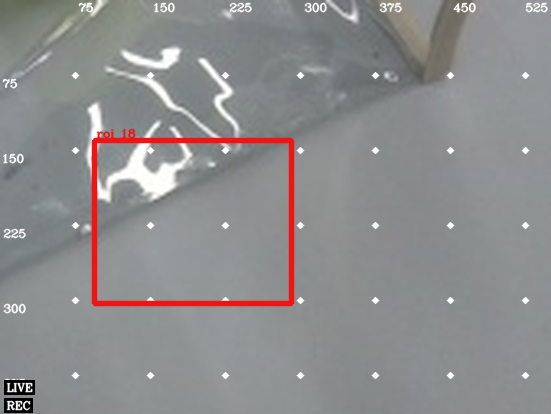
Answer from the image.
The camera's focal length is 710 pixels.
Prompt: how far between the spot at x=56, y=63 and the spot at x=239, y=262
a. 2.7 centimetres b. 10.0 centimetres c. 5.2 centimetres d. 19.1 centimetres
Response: b.

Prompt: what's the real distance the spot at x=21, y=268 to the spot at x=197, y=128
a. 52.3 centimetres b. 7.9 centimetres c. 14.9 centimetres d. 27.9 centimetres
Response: b.

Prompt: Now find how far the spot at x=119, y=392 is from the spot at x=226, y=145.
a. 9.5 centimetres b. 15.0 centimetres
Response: a.

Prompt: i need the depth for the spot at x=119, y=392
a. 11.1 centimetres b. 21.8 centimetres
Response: b.

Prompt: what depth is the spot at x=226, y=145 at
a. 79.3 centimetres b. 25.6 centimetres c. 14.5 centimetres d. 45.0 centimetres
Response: b.

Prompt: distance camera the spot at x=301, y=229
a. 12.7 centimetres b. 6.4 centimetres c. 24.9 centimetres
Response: c.

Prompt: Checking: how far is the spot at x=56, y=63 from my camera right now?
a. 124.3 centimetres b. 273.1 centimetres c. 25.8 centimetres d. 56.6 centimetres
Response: c.

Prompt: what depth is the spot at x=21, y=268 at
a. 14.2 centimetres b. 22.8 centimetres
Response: b.

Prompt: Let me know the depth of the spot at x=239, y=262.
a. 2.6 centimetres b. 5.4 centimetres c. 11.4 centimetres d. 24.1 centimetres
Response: d.

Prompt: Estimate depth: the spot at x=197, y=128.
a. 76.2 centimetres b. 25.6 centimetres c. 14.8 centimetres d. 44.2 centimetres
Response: b.

